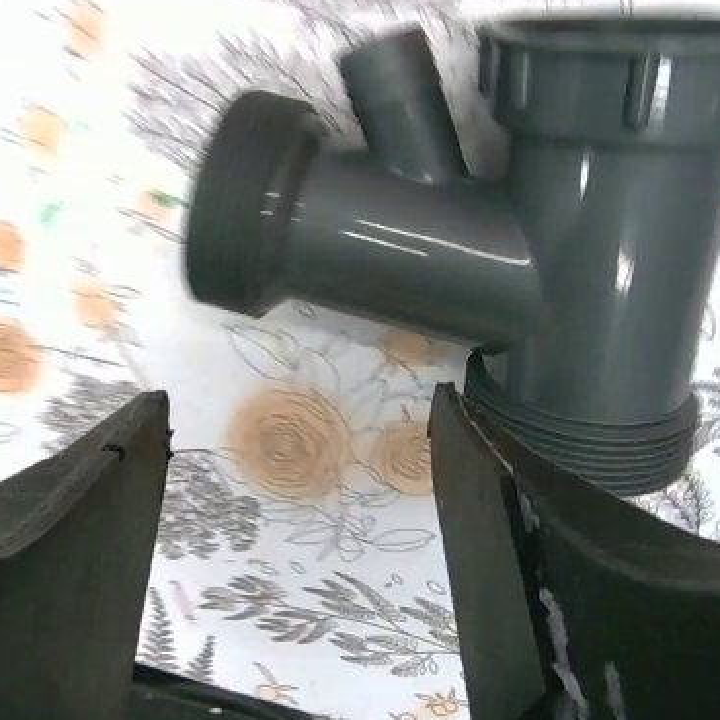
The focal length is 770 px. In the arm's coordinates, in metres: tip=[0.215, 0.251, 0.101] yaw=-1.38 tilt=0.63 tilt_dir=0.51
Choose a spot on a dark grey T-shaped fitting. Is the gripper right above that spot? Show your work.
Dark grey T-shaped fitting: pixel (568, 268)
Spot straight below the gripper: (369, 296)
Error right in the image ≈ 0.051 m
Error up in the image ≈ 0.023 m
Image right, in the arm's axes = (cos(yaw), sin(yaw)) = (cos(-1.38), sin(-1.38)) = (0.190, -0.982)
Image up, in the arm's axes = (-sin(yaw), cos(yaw)) = (0.982, 0.190)
Move = error right × image right + error up × image up = 0.051 × (0.190, -0.982) + 0.023 × (0.982, 0.190) = (0.032, -0.046) m
Target = tip + move = (0.215, 0.251) + (0.032, -0.046) = (0.247, 0.205) m
Length of the move = √(0.032² + (-0.046)²) = 0.056 m
Lined up (within 0.02 m)? 0.056 ≥ 0.02, so no
